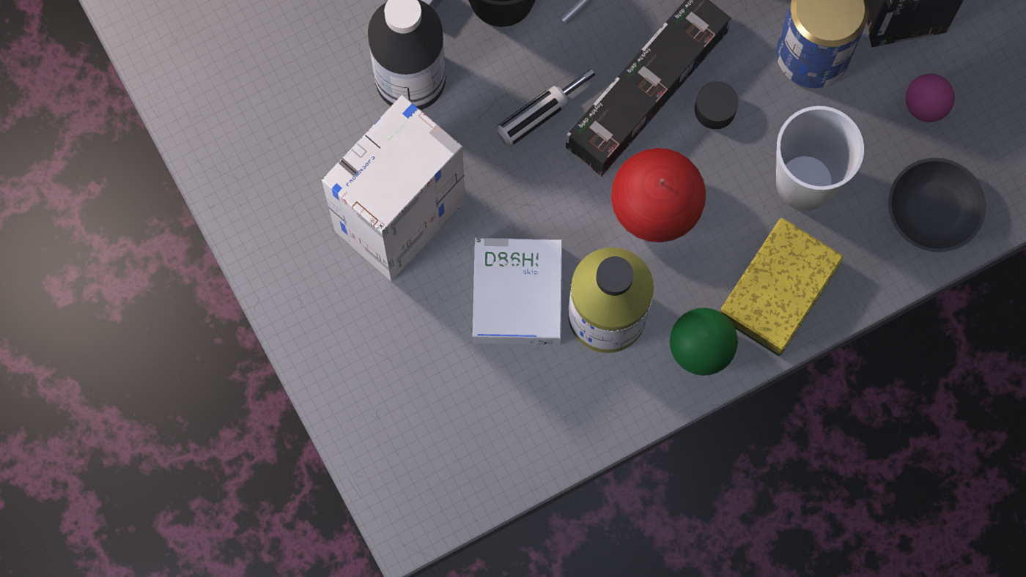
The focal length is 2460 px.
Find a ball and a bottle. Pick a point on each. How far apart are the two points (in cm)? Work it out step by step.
Ball: pixel (930, 97), depth ≈ 214.0 cm
Bottle: pixel (407, 52), depth ≈ 204.6 cm
Offset in the image plane ≈ 45.2 cm
Depth offset = 214.0 - 204.6 = 9.4 cm
Straight-line distance = √(offset in the image plane² + depth offset²) = √(45.2² + 9.4²) = 46.2 cm
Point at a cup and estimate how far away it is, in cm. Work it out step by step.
Position in the image: (816, 156)
Edges: (820, 106), (820, 206)
Size in pixels = 206 - 106 = 100 px
Real size ≈ 9.0 cm
Distance from the camera = focal length · real size / size in pixels = 2460 · 9.0 / 100 = 221.4 cm
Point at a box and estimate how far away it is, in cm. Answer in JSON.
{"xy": [396, 187], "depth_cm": 198.6}
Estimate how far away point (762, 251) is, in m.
2.120
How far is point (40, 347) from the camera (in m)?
2.952
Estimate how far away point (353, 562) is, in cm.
289.4
